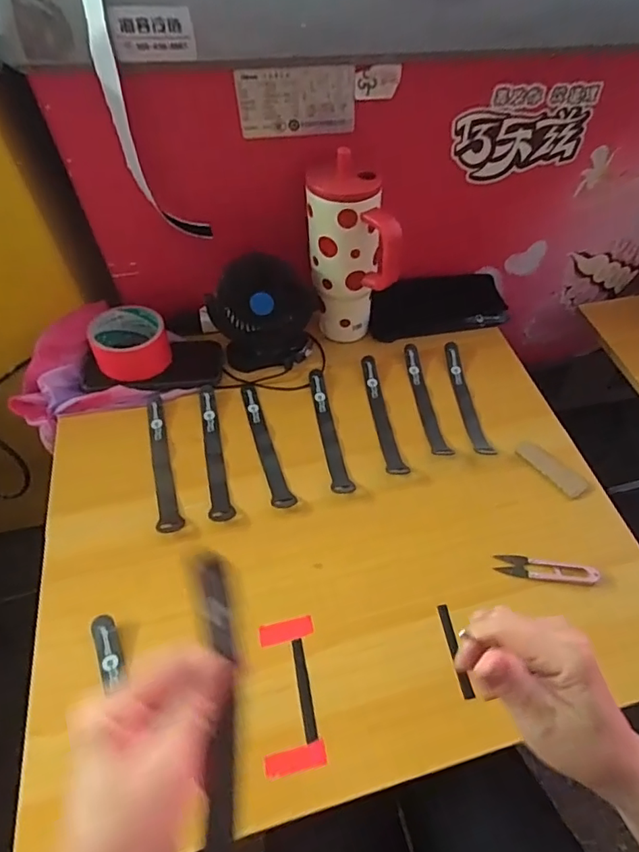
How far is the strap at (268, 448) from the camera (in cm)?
60.7
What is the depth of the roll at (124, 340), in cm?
63.7
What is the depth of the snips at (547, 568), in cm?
52.0
